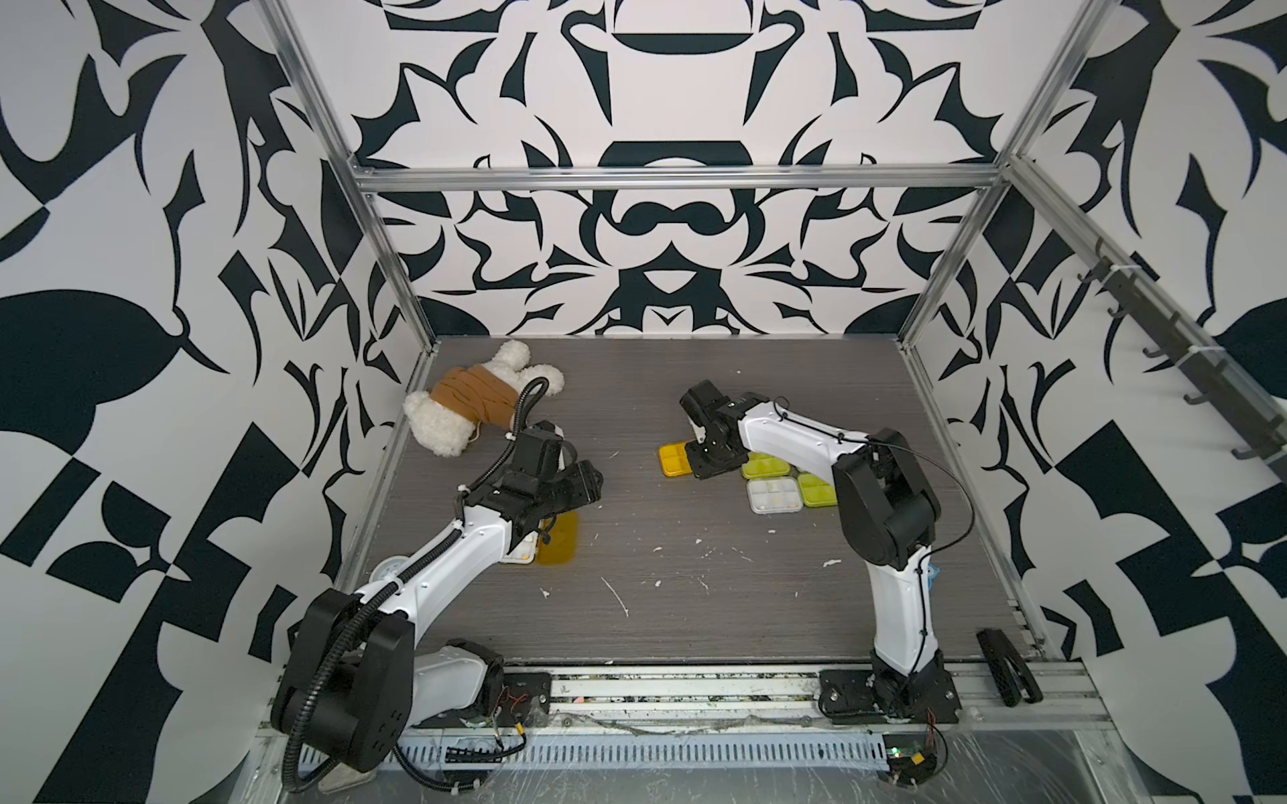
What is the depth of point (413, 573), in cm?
47.5
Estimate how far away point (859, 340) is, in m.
1.249
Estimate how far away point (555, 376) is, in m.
1.102
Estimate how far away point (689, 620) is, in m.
0.834
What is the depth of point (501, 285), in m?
1.181
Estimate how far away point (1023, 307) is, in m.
0.909
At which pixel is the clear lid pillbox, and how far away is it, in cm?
(766, 496), 96.1 cm
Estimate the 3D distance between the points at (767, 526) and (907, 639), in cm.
33.5
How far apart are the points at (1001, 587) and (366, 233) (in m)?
1.358
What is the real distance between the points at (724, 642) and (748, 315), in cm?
73.4
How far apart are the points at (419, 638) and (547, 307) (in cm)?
84.9
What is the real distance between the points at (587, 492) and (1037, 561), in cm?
79.6
